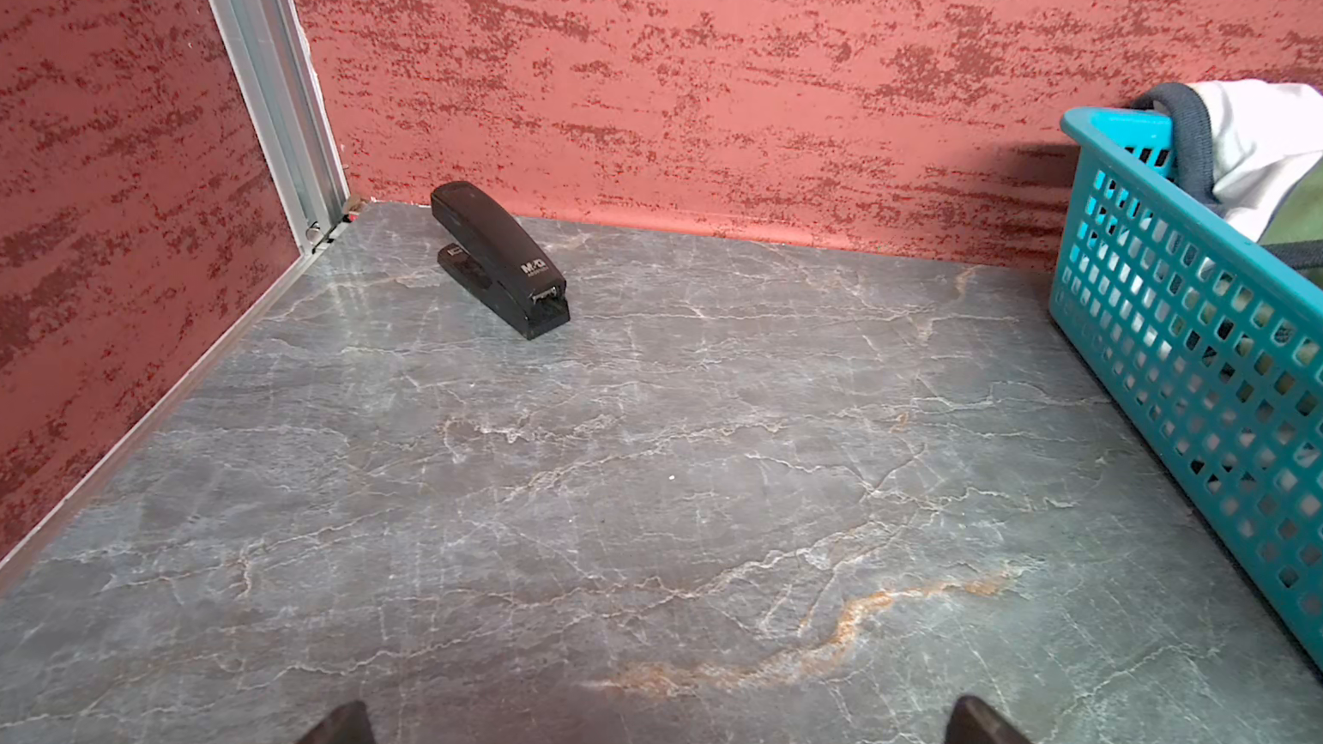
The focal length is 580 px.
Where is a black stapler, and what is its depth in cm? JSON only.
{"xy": [494, 261], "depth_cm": 31.9}
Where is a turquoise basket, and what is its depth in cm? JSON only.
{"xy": [1318, 443], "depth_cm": 20.4}
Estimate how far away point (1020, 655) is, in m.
0.212
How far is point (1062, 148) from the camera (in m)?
0.388
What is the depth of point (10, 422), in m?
0.261
